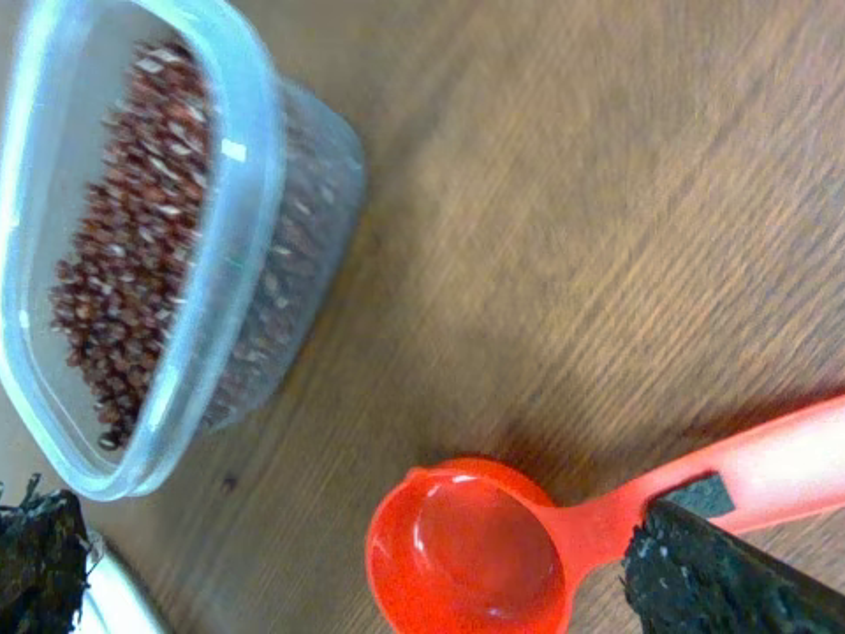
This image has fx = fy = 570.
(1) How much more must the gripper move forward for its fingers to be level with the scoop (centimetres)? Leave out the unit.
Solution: 5.8
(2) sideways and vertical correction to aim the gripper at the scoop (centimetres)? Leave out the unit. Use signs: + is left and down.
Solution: [-3.6, 6.9]
